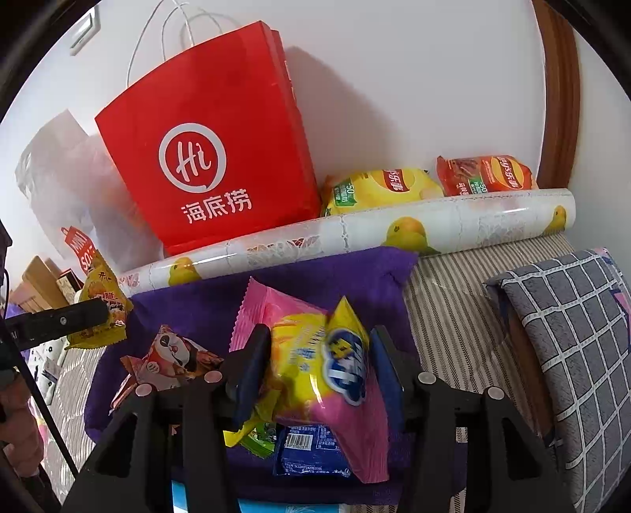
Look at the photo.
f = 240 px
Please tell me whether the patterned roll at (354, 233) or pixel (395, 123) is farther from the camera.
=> Pixel (395, 123)
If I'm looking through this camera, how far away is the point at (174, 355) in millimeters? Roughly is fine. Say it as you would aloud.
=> One hundred seventy-five millimetres
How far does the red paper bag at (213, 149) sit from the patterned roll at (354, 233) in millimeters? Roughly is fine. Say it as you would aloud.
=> One hundred sixty-seven millimetres
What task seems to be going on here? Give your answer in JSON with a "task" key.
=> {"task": "picking up a snack packet with a gripper"}
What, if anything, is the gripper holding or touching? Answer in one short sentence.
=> It seems to be holding a pink and yellow snack packet between its jaws.
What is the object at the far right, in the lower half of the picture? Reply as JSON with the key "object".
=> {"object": "grey checked pillow"}
